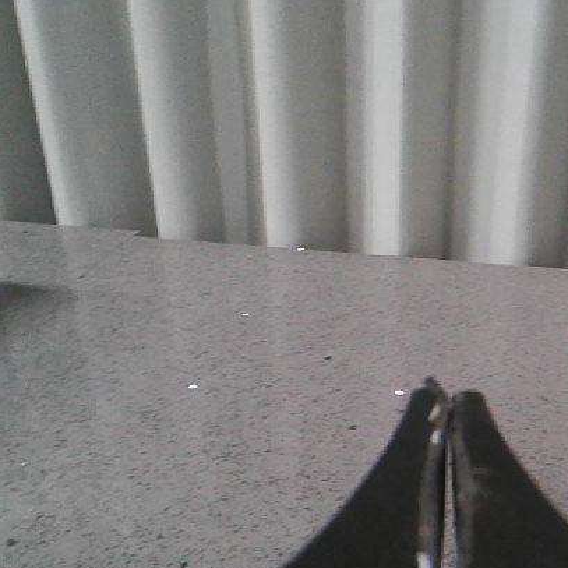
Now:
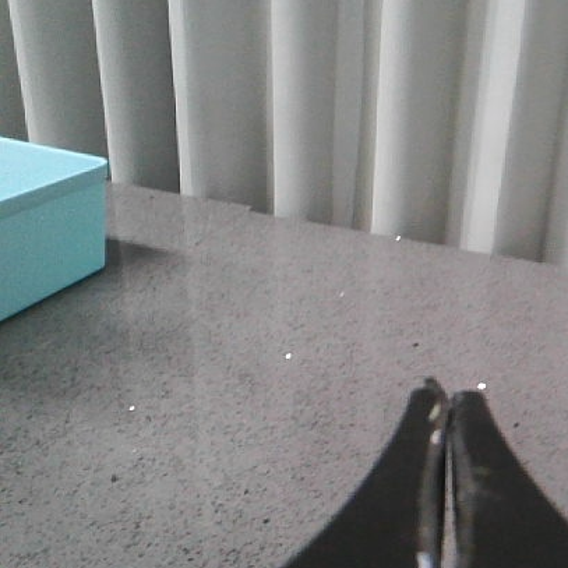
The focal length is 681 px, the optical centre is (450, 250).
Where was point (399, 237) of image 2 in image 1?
[301, 249]
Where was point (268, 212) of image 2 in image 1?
[156, 236]
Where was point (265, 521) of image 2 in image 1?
[184, 564]
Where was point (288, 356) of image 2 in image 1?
[192, 386]
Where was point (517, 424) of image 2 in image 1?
hidden
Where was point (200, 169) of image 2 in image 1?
[76, 197]
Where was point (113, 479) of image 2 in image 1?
[10, 543]
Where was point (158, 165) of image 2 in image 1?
[29, 196]
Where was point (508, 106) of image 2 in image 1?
[400, 108]
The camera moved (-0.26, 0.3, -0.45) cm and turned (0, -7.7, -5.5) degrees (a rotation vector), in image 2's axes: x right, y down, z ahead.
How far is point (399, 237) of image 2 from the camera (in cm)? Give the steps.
In image 1: (301, 249)
Lens distortion: small
With the camera's turn undone = (301, 249) rotated by (0, 7.7, 5.5) degrees = (395, 239)
Parallax in x = 395 - 399 = -4 px, too small to triangulate
Estimated depth ≈ 76.9 cm
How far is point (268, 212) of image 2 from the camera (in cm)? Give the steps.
In image 1: (156, 236)
Lens distortion: small
With the camera's turn undone = (156, 236) rotated by (0, 7.7, 5.5) degrees = (262, 214)
Parallax in x = 262 - 268 = -6 px, too small to triangulate
Estimated depth ≈ 82.5 cm
